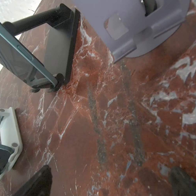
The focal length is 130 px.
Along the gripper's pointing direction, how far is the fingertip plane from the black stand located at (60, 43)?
16.5 centimeters
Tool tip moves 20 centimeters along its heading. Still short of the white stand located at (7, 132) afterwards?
No
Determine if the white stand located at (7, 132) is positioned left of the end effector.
Yes
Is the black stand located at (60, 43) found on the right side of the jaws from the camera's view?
No
